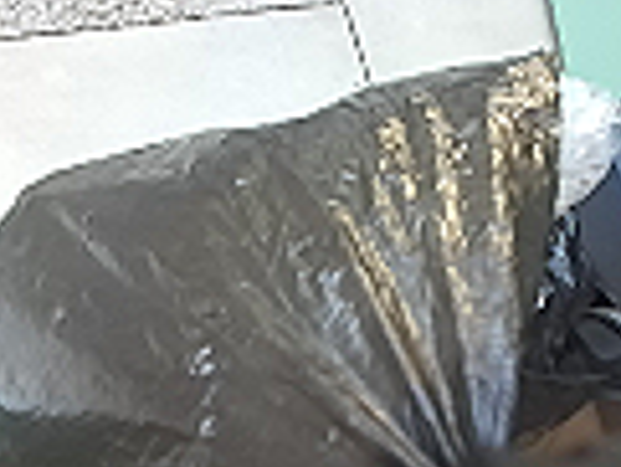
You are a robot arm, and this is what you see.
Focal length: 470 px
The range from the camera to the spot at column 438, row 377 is 116 mm.
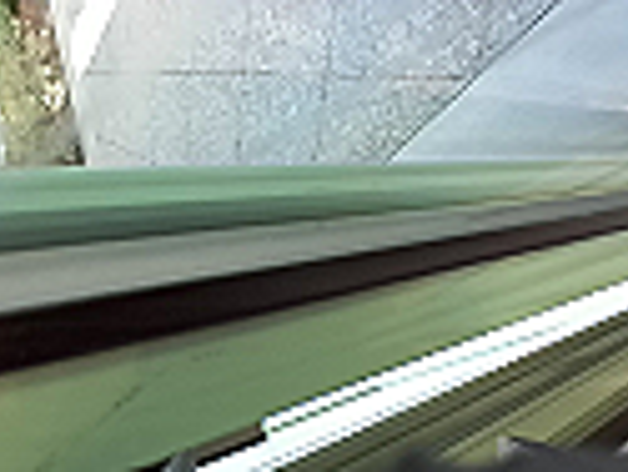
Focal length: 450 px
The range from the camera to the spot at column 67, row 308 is 150 mm.
